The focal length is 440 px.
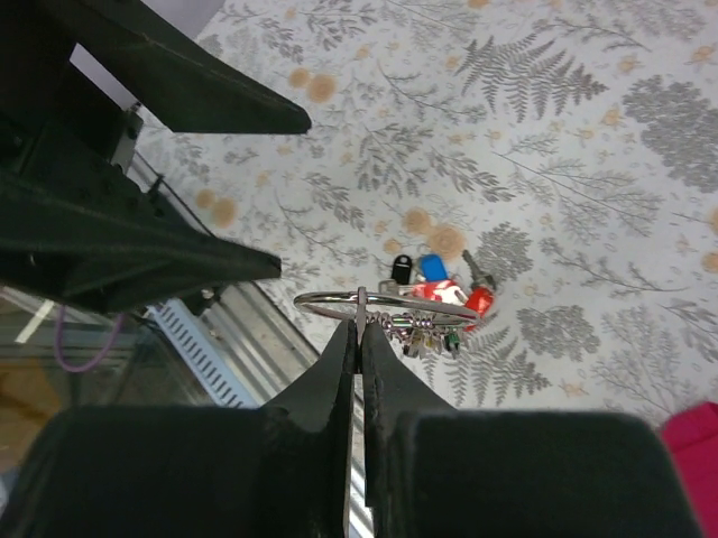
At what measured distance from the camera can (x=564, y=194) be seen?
0.43 metres

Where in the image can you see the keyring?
(387, 299)

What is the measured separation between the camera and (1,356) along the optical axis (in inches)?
26.31

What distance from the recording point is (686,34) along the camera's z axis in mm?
422

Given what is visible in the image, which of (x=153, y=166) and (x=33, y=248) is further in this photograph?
(x=153, y=166)

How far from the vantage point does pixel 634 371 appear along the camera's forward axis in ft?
1.26

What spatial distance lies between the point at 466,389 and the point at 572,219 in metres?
0.20

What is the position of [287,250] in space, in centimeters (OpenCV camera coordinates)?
(-9.0, -2.8, 52.6)

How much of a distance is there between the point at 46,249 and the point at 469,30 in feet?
1.67

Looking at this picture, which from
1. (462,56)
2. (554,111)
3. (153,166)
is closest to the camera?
(554,111)

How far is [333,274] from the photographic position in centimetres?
50.0

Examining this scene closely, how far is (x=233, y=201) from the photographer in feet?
1.86

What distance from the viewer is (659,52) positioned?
0.43 metres

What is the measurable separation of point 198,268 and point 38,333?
678 millimetres

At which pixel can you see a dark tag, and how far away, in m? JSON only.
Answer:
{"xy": [401, 267], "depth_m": 0.472}

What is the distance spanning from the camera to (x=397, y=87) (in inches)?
20.38

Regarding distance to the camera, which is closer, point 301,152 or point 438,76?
point 438,76

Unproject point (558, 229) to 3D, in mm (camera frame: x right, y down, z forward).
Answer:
(191, -44, 428)

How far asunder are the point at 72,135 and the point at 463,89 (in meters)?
0.42
